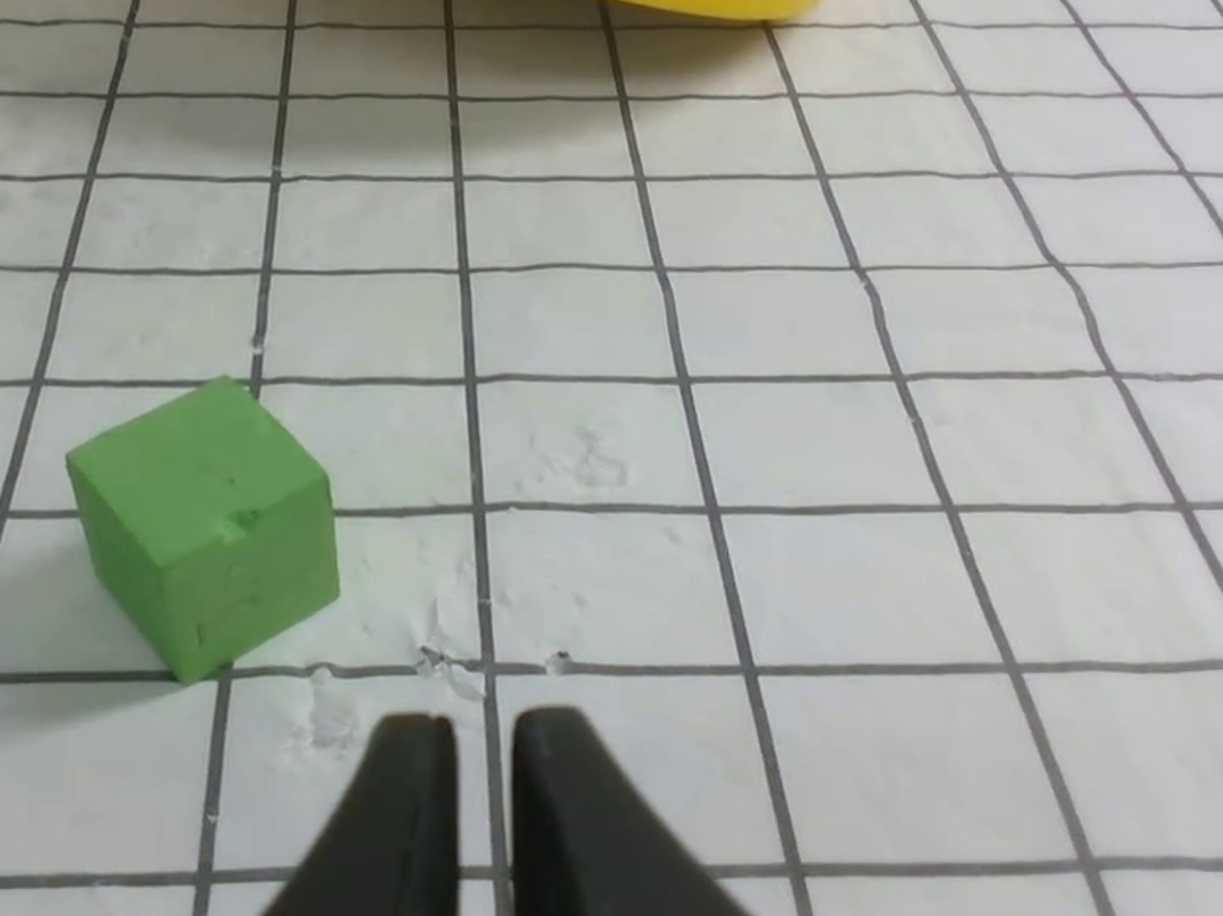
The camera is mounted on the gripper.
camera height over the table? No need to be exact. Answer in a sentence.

The camera is at 21 centimeters.

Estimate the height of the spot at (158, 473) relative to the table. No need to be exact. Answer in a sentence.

It's 4 centimeters up.

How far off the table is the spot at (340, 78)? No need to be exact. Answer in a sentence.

Its height is 0 centimeters.

